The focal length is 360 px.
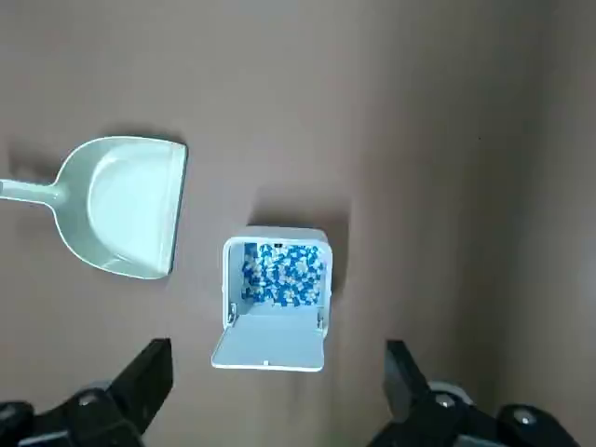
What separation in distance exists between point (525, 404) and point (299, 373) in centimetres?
41.1

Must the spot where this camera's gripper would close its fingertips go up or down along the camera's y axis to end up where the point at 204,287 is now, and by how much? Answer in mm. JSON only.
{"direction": "down", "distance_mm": 51}

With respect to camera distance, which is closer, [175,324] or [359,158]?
[359,158]

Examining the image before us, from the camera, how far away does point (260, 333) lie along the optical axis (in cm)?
48.4

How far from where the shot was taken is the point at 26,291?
639 mm

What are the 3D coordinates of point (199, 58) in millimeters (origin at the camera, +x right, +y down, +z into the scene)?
(-157, -267, 563)

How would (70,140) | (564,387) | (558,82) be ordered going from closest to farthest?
(558,82)
(70,140)
(564,387)

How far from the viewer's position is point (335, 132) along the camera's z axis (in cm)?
57.6

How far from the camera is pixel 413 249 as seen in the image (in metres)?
0.604

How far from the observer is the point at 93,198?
607 mm

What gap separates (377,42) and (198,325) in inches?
21.79

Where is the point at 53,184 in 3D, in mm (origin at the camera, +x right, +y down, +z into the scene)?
(-375, -67, 545)

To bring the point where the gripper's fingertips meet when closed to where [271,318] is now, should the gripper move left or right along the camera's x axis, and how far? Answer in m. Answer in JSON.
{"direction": "left", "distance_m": 0.034}

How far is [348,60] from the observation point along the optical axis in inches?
21.93

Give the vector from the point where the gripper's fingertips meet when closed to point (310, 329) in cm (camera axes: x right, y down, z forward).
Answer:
(2.4, 9.0, 34.9)

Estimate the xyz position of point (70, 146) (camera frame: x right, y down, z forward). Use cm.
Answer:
(-38.0, -13.6, 59.4)

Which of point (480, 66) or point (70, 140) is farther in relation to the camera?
point (70, 140)

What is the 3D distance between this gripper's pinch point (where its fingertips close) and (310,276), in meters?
0.457

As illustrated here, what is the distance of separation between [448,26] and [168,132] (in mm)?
467

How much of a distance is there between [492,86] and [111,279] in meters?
0.707

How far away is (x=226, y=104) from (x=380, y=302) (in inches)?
16.34

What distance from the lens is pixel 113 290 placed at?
63.3cm

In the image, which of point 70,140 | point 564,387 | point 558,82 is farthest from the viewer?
point 564,387

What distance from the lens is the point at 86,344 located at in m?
0.652

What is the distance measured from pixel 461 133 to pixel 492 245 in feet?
0.630

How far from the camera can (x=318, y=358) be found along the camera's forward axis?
1.389ft
